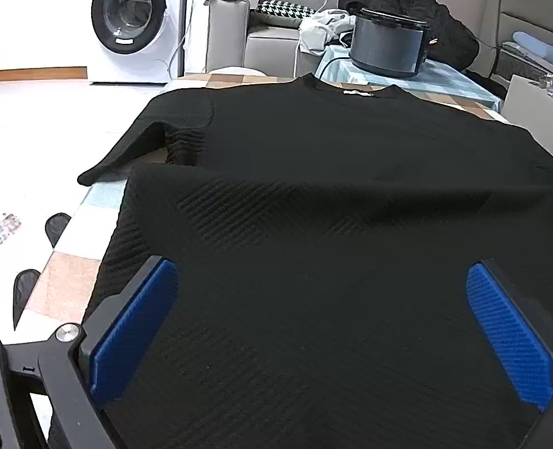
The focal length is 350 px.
Q: How much depth separates point 164,172 from point 512,55? Roughly is fine.
A: about 1731 millimetres
Q: How much depth separates point 301,415 from point 370,37? Roughly is fine.
A: about 960 millimetres
Q: How much depth separates point 402,386 from point 424,91? Roughly is fine.
A: about 938 millimetres
Q: What's the distance from my viewpoint to point 315,132? Roughly is fine.
A: about 575 millimetres
Q: what is distance between point 301,415 and point 315,132
Roughly is fine.
A: about 462 millimetres
